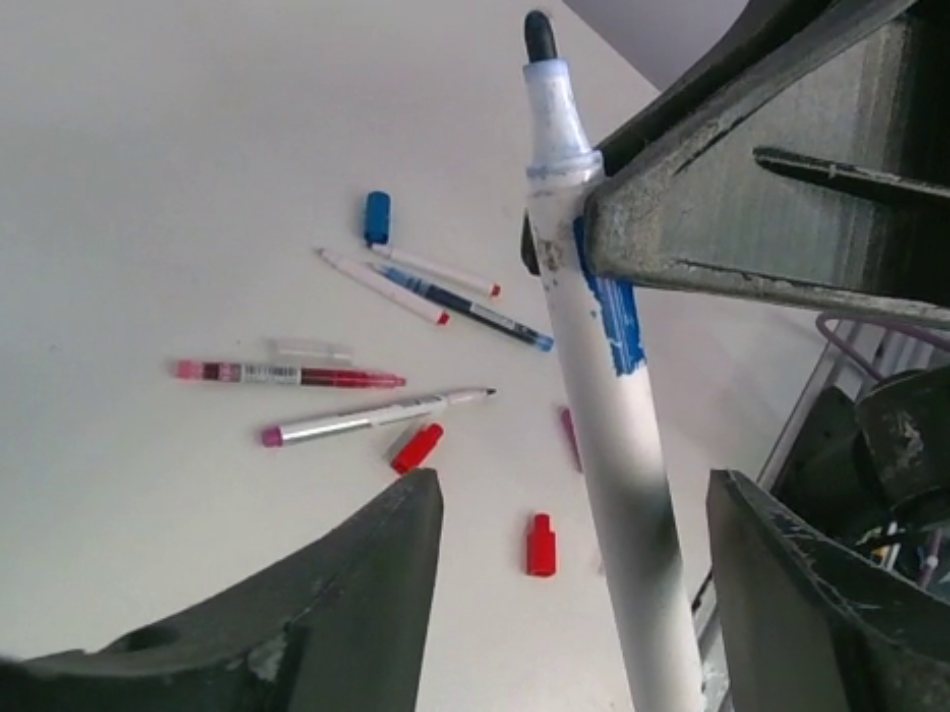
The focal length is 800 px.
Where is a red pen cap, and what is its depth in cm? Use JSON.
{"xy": [426, 434], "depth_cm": 43.5}
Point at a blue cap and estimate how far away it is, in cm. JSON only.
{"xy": [377, 204], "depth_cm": 48.8}
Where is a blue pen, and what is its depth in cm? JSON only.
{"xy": [432, 291], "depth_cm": 48.4}
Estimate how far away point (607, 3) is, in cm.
72.0
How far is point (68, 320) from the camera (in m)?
0.381
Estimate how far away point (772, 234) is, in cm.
13.7
